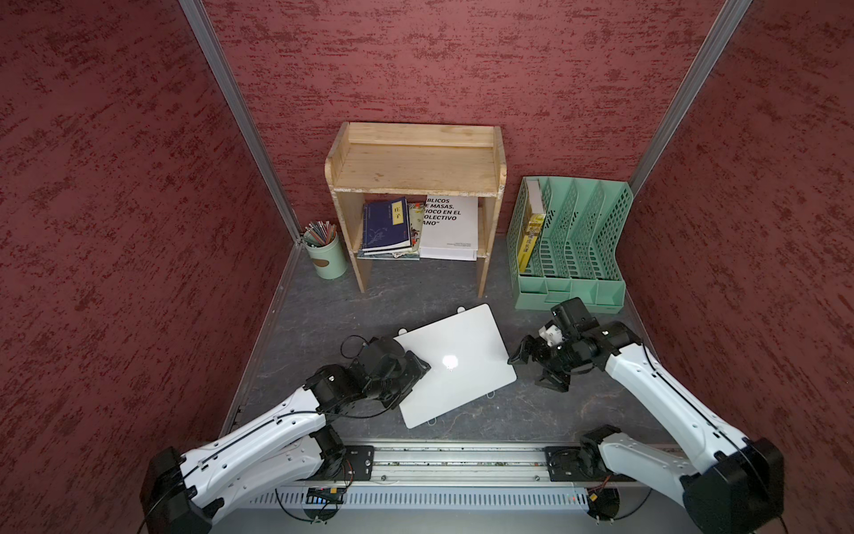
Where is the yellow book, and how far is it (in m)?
(525, 259), 1.061 m
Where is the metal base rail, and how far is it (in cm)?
(356, 475), 73.8 cm
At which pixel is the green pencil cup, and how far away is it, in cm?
(332, 265), 106.3 cm
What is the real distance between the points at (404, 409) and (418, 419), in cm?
4.1
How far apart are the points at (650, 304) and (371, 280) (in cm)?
90.9
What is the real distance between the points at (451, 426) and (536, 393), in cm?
24.5
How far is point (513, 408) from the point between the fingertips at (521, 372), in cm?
13.4
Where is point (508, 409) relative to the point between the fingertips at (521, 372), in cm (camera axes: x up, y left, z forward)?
-11.9, 1.6, 6.7
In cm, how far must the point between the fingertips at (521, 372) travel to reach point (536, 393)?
14.0
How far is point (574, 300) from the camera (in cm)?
64.9
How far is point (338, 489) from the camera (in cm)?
72.5
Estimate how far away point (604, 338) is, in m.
0.556
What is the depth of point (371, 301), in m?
1.051
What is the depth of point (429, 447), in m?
0.787
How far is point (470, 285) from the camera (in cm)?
108.6
